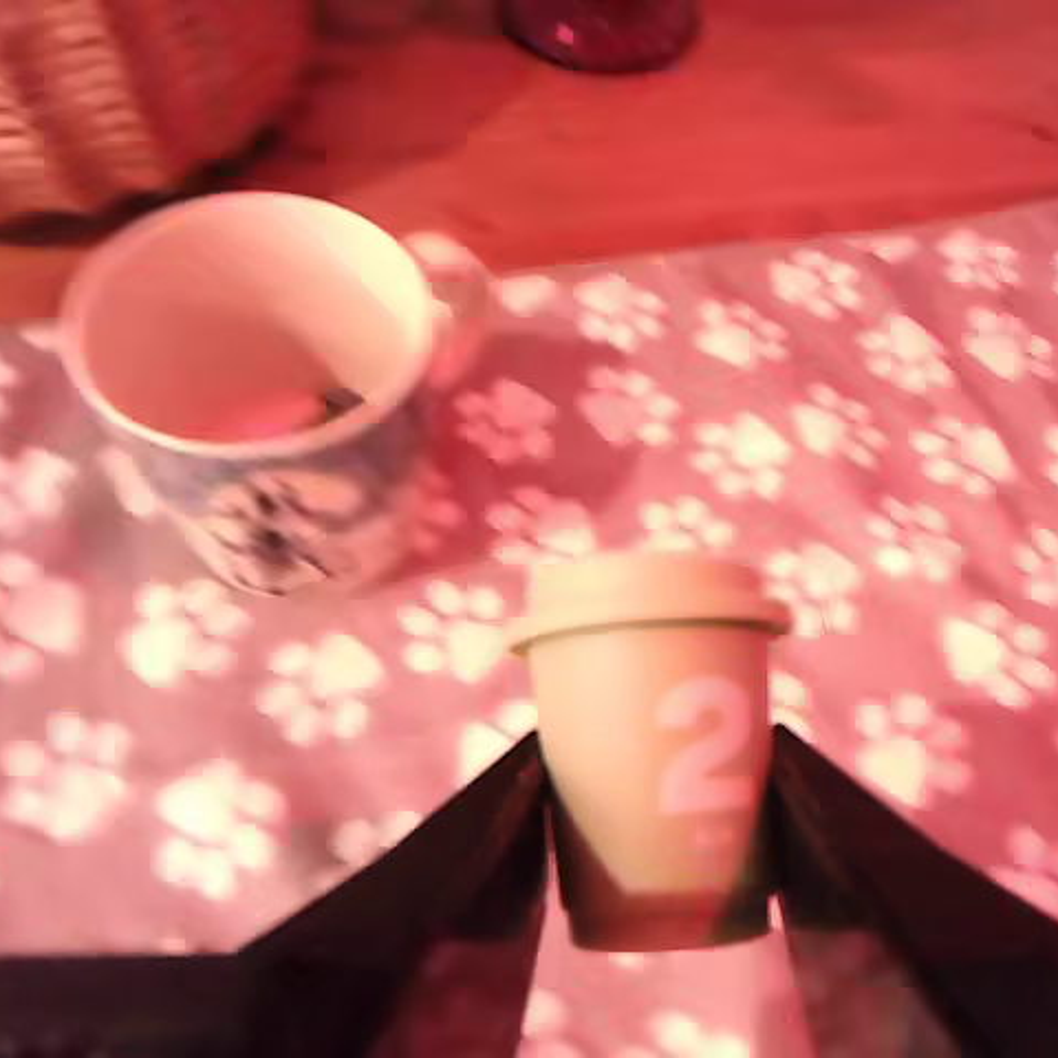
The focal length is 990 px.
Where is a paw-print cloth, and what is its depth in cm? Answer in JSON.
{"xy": [1008, 446], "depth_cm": 33.9}
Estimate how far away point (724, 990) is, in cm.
24.2
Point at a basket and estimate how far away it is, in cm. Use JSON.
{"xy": [47, 104], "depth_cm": 29.9}
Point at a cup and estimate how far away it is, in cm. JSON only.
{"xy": [644, 649], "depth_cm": 10.6}
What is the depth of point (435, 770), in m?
0.264
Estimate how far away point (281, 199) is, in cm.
25.6
